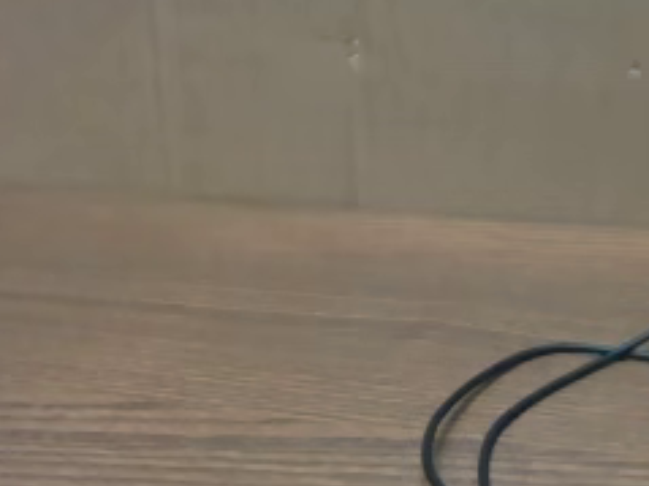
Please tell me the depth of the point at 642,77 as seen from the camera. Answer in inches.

approx. 21.9 inches

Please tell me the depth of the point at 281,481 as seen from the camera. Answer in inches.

approx. 15.3 inches

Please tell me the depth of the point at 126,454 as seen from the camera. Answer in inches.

approx. 16.3 inches

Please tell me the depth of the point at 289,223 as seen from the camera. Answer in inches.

approx. 25.1 inches

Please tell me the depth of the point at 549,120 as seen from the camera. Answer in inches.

approx. 23.0 inches

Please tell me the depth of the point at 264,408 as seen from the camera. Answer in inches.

approx. 17.2 inches

